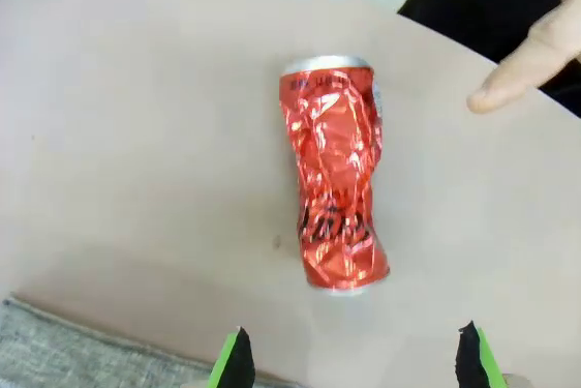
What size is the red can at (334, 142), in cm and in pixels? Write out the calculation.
Actual size ~ 12.6 cm
Endpoints: (322, 56), (355, 289)
Size in pixels = sqrt((355 - 322)**2 + (289 - 56)**2) = 235 px
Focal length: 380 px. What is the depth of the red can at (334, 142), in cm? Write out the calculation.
Depth = focal length * actual size / size in pixels = 380 * 12.6 / 235 = 20.4 cm
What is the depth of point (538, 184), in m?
0.268
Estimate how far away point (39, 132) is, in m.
0.190
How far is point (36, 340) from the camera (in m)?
0.190
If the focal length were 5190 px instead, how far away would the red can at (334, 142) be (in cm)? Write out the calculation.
Depth = focal length * actual size / size in pixels = 5190 * 12.6 / 235 = 278.3 cm
